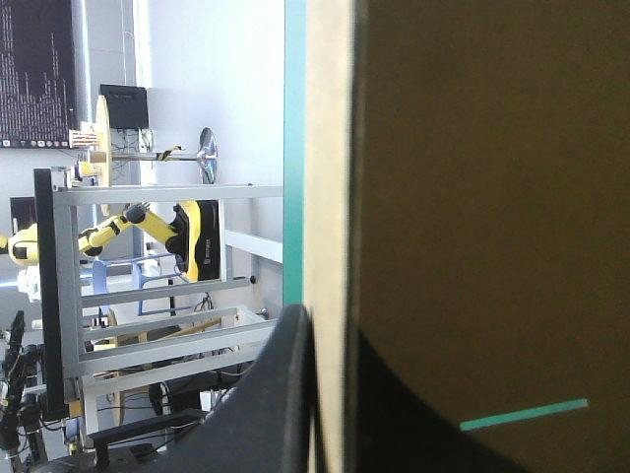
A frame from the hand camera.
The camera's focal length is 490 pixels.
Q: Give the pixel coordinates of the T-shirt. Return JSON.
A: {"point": null}
Q: In this picture, how far from the camera is pixel (223, 291) (meters)? Return JSON.
A: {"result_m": 3.18}
Q: Estimate the distance between the camera and pixel (167, 309). [meters] Return JSON.
A: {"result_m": 3.24}
Q: Point to a steel rack, then give the depth in meters. Return JSON.
A: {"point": [62, 297], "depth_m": 1.50}
